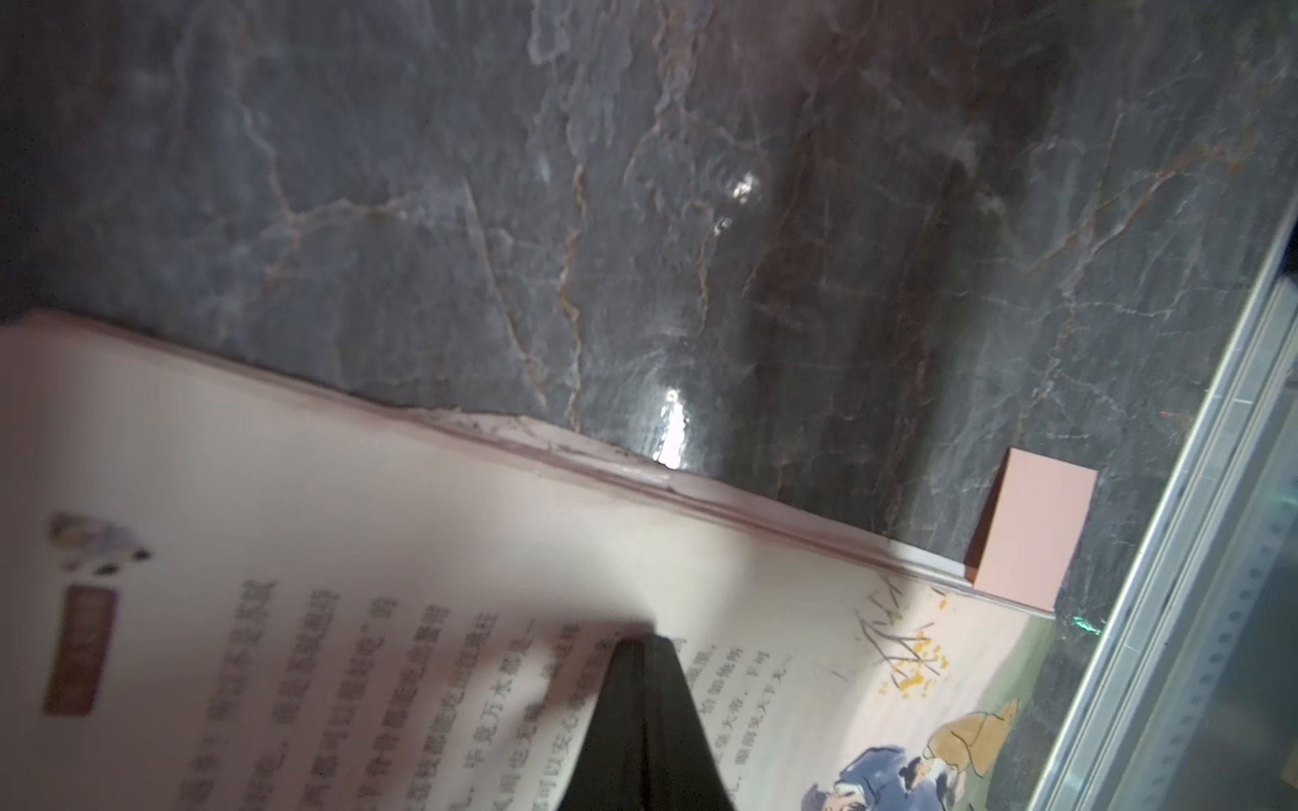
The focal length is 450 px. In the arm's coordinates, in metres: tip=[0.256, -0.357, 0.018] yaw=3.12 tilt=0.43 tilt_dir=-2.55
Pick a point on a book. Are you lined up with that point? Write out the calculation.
Book: at (322, 593)
Going straight down, the gripper lands at: (638, 643)
Error right in the picture ≈ -0.055 m
Error up in the picture ≈ 0.026 m
Picture right, in the arm's axes = (cos(yaw), sin(yaw)) = (cos(3.12), sin(3.12)) = (-1.000, 0.022)
Picture up, in the arm's axes = (-sin(yaw), cos(yaw)) = (-0.022, -1.000)
Move = error right · picture right + error up · picture up = -0.055 · (-1.000, 0.022) + 0.026 · (-0.022, -1.000) = (0.054, -0.027) m
New position = tip + move = (0.256, -0.357) + (0.054, -0.027) = (0.310, -0.384) m
Length of the move = √(0.054² + (-0.027)²) = 0.060 m
Lined up (within 0.02 m)? 0.060 ≥ 0.02, so no
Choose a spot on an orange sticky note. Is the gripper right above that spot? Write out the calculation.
Orange sticky note: at (1043, 499)
Going straight down, the gripper lands at: (638, 643)
Error right in the picture ≈ 0.139 m
Error up in the picture ≈ 0.008 m
Picture right, in the arm's axes = (cos(yaw), sin(yaw)) = (cos(3.12), sin(3.12)) = (-1.000, 0.022)
Picture up, in the arm's axes = (-sin(yaw), cos(yaw)) = (-0.022, -1.000)
Move = error right · picture right + error up · picture up = 0.139 · (-1.000, 0.022) + 0.008 · (-0.022, -1.000) = (-0.139, -0.005) m
New position = tip + move = (0.256, -0.357) + (-0.139, -0.005) = (0.117, -0.362) m
Length of the move = √((-0.139)² + (-0.005)²) = 0.139 m
Lined up (within 0.02 m)? 0.139 ≥ 0.02, so no
